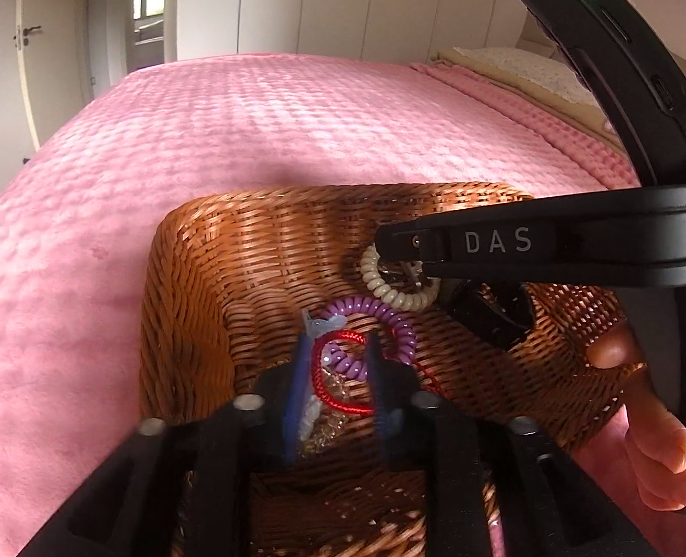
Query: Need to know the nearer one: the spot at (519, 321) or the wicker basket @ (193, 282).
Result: The wicker basket @ (193, 282)
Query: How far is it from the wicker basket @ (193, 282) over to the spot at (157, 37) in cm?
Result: ~458.7 centimeters
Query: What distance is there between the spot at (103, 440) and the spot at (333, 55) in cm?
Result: ~207.0 centimeters
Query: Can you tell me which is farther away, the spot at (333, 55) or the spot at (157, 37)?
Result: The spot at (157, 37)
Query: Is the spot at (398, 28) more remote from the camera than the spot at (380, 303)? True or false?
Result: True
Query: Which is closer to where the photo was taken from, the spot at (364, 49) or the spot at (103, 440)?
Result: The spot at (103, 440)
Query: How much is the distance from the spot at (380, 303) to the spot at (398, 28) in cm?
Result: ~212.0 centimeters
